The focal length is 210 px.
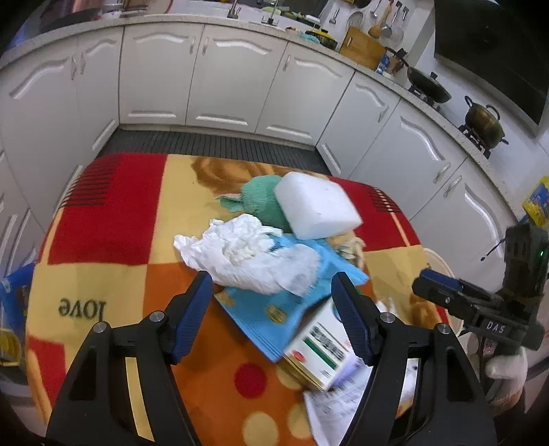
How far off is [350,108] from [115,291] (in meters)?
1.36

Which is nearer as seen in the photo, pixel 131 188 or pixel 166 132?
pixel 131 188

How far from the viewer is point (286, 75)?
99.5 centimetres

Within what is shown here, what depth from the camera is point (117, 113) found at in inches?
34.88

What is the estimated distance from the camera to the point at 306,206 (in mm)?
169

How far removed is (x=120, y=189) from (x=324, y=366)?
0.927 feet

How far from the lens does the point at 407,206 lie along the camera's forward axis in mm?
763

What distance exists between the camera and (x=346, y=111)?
1.12m

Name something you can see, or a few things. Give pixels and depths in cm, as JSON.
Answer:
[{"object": "green crumpled paper", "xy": [262, 201], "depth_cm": 20.5}, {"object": "blue packet", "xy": [274, 316], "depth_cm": 15.2}, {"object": "crumpled white paper", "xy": [250, 256], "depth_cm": 15.2}, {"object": "white foam block", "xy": [315, 206], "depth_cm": 16.8}, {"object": "blanket", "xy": [113, 220], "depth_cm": 18.1}]

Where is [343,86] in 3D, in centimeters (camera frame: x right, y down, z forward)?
(46.0, -87.7, 108.3)

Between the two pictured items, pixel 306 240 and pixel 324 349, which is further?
pixel 306 240

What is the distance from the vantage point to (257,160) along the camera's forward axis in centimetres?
121.1

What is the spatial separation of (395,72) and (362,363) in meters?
1.74

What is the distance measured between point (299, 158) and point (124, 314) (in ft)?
4.53

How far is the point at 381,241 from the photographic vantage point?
0.30m

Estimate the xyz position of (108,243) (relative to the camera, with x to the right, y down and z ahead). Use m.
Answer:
(-0.162, 0.019, 0.165)

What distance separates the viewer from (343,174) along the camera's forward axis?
1.18 meters

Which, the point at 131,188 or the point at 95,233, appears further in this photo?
the point at 131,188
